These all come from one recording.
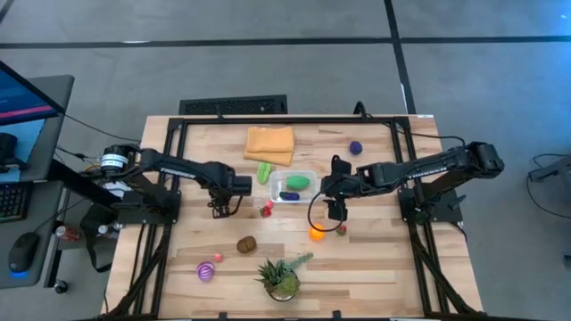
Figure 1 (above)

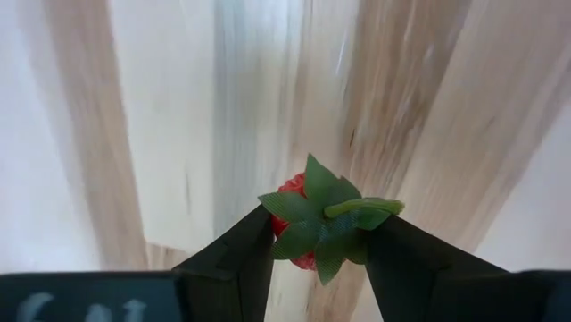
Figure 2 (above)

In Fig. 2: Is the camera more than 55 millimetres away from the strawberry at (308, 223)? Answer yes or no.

yes

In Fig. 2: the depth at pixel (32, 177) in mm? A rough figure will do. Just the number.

165

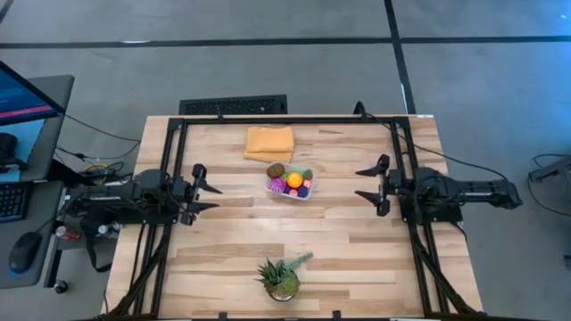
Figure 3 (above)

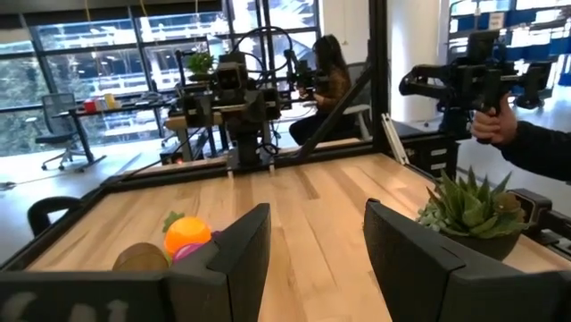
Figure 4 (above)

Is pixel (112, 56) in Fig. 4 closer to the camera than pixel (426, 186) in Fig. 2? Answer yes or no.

no

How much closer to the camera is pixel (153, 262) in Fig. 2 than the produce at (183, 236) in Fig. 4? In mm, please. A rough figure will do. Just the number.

141

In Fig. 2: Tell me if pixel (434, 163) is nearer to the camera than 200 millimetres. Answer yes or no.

yes

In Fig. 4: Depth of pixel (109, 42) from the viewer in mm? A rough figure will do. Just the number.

3698

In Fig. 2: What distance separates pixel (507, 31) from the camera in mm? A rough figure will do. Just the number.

96

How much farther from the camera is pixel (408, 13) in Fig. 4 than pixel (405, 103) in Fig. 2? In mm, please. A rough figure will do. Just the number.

3826

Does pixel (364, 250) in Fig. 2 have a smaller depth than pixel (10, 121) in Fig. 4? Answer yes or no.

yes

